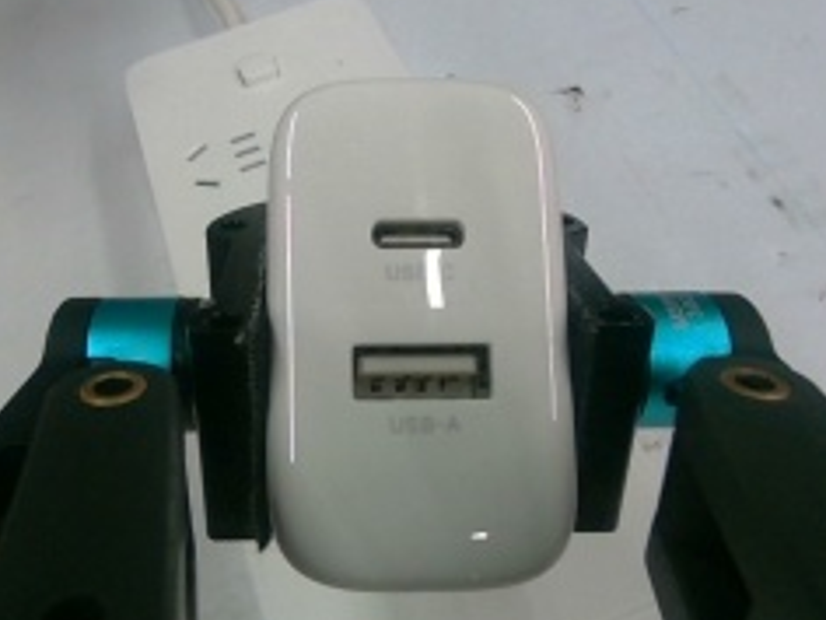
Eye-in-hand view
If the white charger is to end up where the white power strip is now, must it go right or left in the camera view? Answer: Left.
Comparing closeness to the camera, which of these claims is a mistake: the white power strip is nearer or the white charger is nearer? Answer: The white power strip is nearer.
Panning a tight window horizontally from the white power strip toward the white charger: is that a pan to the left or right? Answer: Right.
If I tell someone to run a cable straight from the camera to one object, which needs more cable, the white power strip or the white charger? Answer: The white power strip.
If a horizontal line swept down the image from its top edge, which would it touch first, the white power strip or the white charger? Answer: The white power strip.
